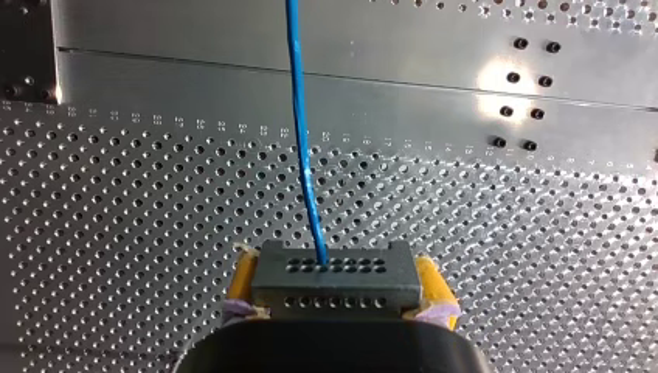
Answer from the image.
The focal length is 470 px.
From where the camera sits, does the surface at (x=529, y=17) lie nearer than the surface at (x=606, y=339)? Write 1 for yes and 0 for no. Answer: 1
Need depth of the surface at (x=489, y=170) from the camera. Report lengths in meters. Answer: 0.46
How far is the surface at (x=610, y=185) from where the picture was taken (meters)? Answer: 0.47
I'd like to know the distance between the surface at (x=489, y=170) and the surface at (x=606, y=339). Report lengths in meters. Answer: 0.25
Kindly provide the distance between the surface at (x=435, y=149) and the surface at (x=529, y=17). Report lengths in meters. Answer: 0.14
